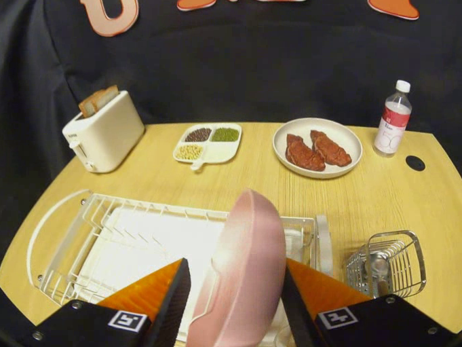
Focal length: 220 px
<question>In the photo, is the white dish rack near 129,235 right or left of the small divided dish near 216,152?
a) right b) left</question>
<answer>b)</answer>
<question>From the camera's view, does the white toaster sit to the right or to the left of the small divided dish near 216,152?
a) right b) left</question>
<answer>b)</answer>
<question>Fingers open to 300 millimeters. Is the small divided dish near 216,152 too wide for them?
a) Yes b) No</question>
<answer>b)</answer>
